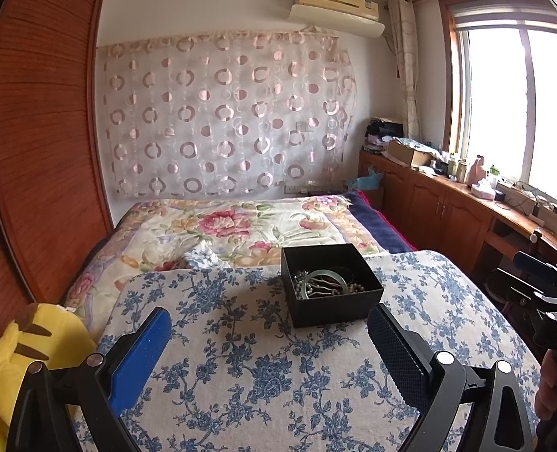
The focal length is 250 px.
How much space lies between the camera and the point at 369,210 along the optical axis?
141.7 cm

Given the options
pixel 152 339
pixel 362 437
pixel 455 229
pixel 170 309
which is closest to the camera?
pixel 152 339

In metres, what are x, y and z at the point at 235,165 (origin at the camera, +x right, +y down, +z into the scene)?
(-0.380, -0.534, 2.101)

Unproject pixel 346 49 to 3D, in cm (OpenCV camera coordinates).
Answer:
(64.3, -166.0, 179.2)

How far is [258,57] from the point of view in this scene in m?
1.723

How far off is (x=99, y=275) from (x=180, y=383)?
2.253ft

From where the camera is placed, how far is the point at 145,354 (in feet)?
0.256

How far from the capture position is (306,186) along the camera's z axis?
2284 mm

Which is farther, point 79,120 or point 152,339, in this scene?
point 79,120

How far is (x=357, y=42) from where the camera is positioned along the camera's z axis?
1.783m

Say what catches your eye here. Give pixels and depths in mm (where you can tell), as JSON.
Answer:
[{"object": "blue-flowered cloth", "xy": [254, 385], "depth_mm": 236}, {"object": "yellow plush toy", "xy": [4, 374]}, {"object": "black jewelry box", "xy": [330, 284], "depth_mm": 372}]

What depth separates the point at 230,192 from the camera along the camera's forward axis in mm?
2193

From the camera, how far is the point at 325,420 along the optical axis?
7.67 inches

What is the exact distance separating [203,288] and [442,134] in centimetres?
216.1

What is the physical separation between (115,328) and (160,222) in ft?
3.239

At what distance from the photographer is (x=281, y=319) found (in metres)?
0.333

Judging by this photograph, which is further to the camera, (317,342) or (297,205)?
(297,205)

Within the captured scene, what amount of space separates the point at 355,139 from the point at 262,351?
2.311 m
